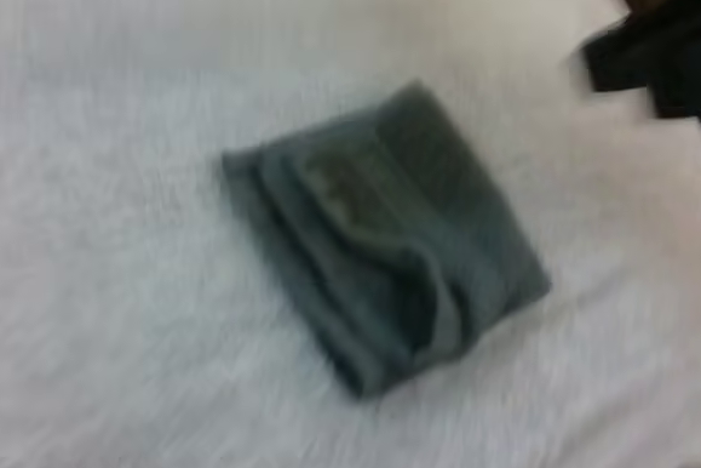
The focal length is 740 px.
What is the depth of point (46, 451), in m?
0.283
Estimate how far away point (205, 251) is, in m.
0.349
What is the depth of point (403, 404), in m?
0.373
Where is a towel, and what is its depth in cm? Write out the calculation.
Pixel: (383, 264)
Edges: (321, 125), (462, 354)
Apparent span = √((462 - 321)² + (354 - 125)²) = 269 px
True span ≈ 14.7 cm
Depth = focal length × true span / apparent span = 740 × 14.7 / 269 = 40.4 cm
